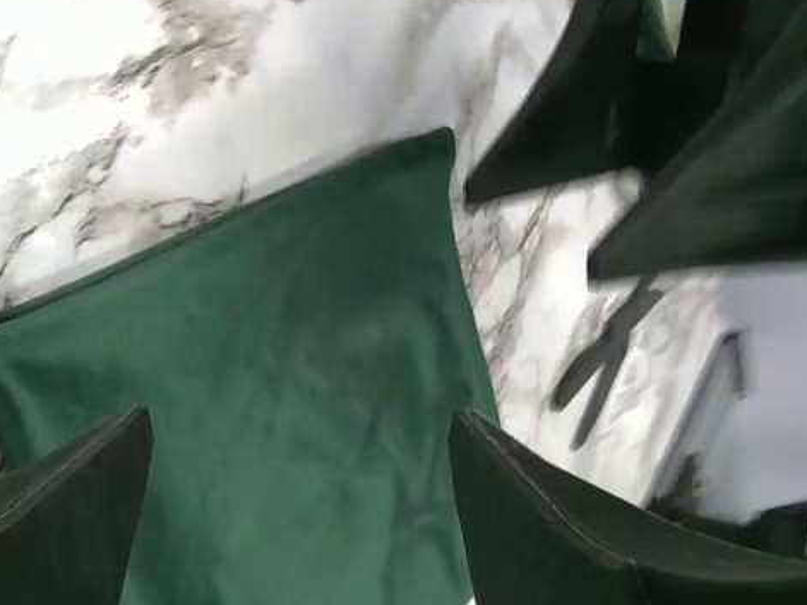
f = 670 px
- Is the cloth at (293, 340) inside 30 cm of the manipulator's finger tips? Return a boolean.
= true
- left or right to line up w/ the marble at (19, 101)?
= left
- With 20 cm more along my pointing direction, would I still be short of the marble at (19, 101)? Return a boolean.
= false
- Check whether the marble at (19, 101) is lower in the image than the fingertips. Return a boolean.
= false
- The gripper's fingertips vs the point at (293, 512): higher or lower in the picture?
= higher
